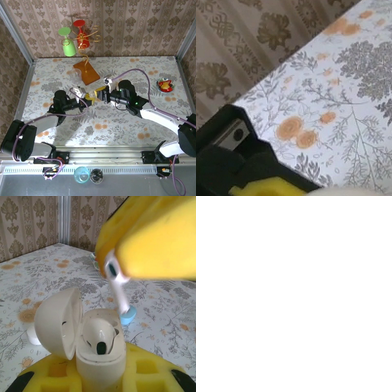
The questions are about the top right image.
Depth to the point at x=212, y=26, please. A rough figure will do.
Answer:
26 in from the camera.
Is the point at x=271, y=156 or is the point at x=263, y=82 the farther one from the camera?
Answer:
The point at x=263, y=82 is farther.
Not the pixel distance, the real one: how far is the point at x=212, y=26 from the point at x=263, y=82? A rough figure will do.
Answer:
They're about 5 in apart.
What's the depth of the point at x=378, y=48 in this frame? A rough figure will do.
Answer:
Maybe 21 in.
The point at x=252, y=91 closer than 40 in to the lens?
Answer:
yes
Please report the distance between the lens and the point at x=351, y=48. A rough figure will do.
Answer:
Roughly 23 in.
